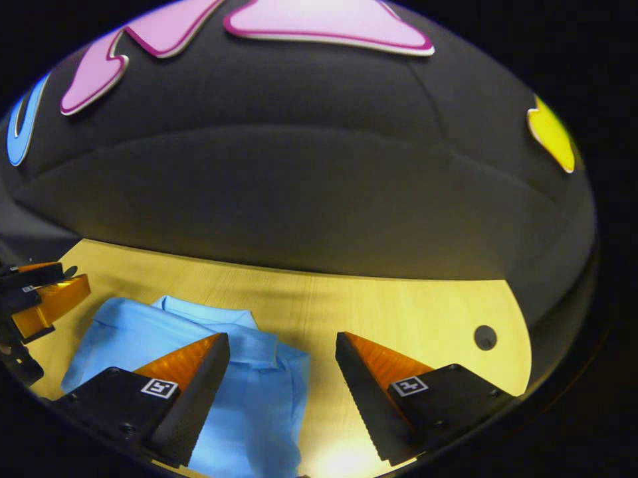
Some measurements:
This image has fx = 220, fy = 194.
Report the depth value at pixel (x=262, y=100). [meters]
approximately 0.114 meters
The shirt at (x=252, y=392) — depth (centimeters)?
approximately 15.0 centimeters
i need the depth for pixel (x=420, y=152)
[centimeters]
approximately 14.5 centimeters
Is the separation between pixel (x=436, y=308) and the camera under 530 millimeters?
yes
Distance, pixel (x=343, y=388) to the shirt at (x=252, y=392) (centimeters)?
approximately 9.4 centimeters
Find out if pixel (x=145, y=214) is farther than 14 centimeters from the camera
yes
